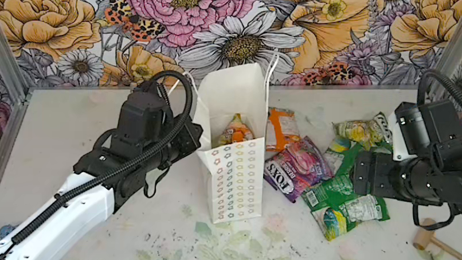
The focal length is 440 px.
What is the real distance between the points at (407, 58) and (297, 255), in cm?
65.5
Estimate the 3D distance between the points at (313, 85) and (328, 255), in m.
0.54
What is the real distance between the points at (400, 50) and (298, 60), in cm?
27.7
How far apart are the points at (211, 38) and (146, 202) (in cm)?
45.3
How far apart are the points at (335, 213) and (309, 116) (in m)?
0.32
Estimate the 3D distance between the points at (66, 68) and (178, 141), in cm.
64.1
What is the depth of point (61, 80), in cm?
126.1
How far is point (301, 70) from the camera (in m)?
1.24
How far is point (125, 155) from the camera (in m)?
0.63
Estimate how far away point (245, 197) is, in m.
0.92
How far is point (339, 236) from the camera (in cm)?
95.4
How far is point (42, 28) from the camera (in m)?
1.12
